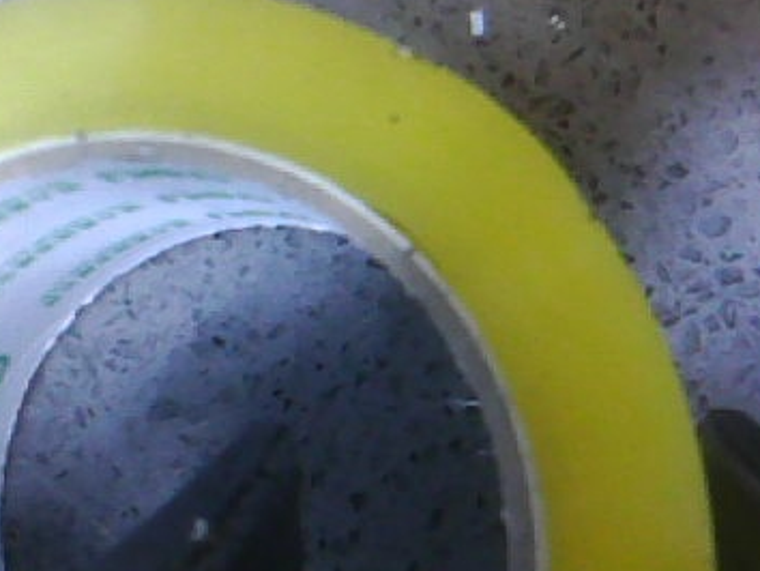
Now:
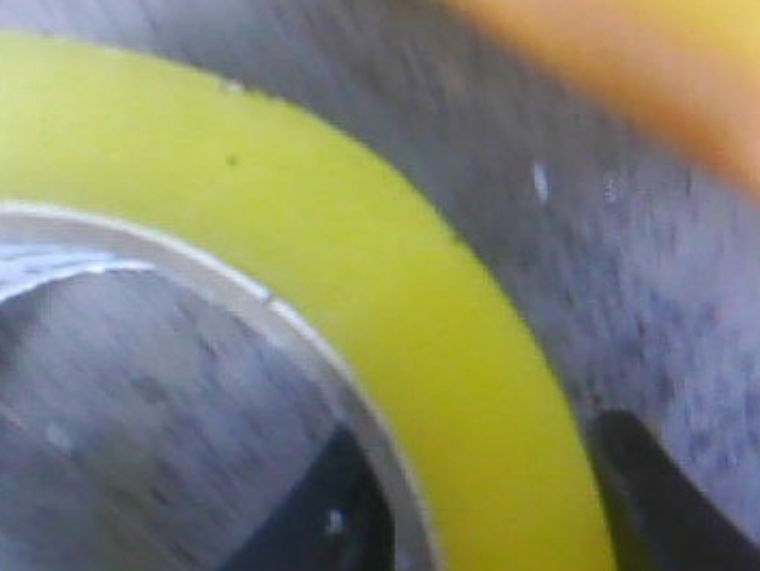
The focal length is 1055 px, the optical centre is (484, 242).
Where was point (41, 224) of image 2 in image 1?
moved
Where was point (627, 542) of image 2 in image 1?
on the gripper
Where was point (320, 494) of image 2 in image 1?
on the gripper
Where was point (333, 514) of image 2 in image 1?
on the gripper
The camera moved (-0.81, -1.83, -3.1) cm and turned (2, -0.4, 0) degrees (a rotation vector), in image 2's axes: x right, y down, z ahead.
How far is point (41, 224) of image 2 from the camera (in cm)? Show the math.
In image 1: it moved, so can't triangulate
Depth ≈ 8.7 cm
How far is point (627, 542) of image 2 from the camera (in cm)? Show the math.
In image 1: it moves with the camera, so can't triangulate
Depth ≈ 9.4 cm
